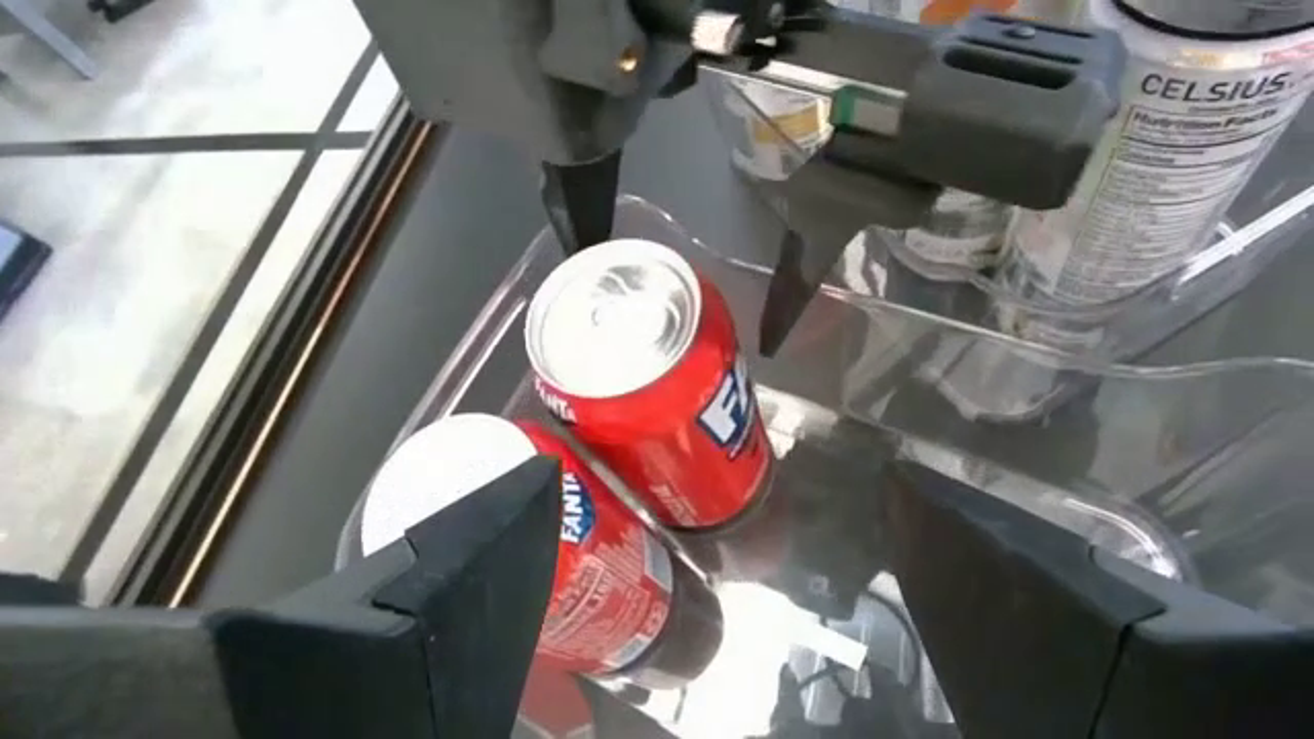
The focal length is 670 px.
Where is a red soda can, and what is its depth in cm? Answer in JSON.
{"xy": [641, 368], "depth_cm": 18.0}
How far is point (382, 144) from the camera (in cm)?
45.9
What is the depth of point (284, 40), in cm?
253.9
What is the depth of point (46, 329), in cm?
202.1
